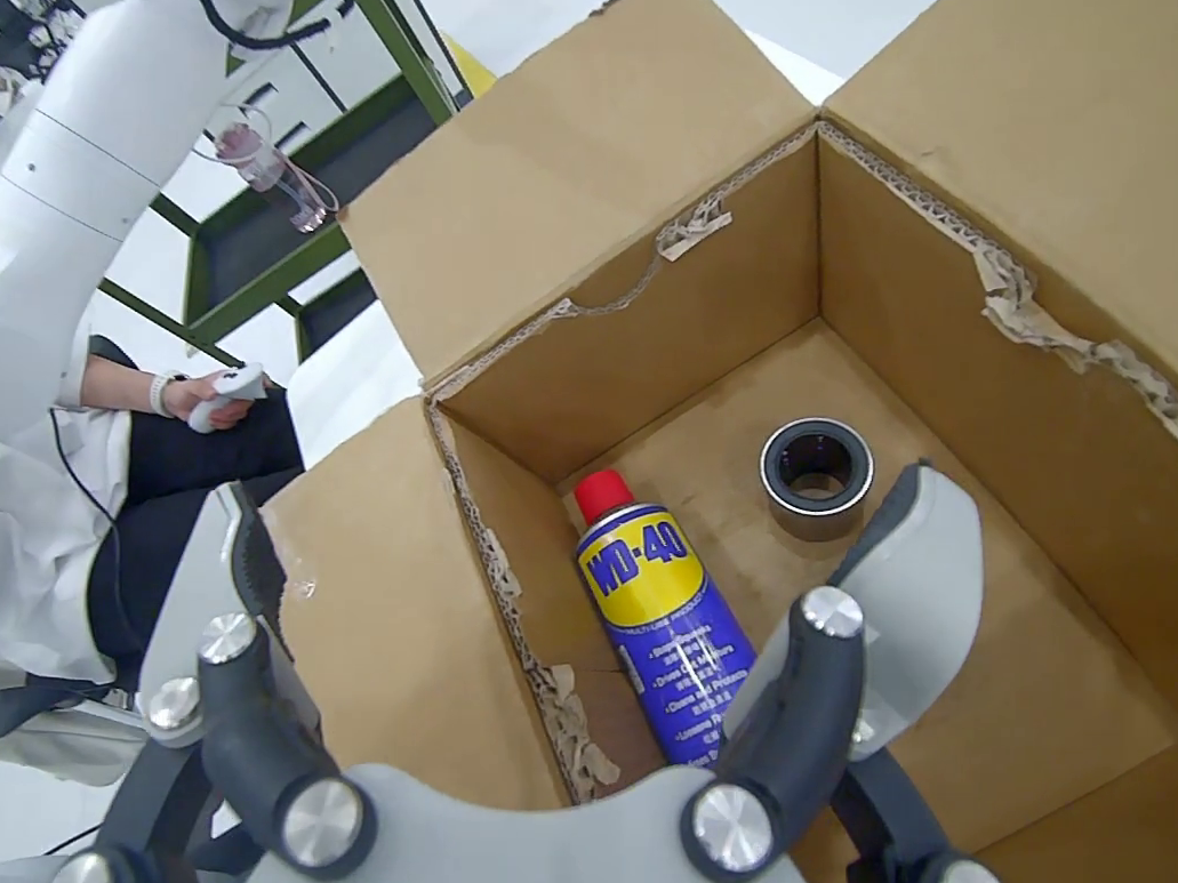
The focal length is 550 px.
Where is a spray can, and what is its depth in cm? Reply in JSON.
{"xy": [657, 610], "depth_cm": 27.8}
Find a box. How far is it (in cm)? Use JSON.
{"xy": [980, 209], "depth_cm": 18.9}
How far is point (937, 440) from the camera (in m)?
0.309
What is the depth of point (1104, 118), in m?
0.168
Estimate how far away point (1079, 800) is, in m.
0.226
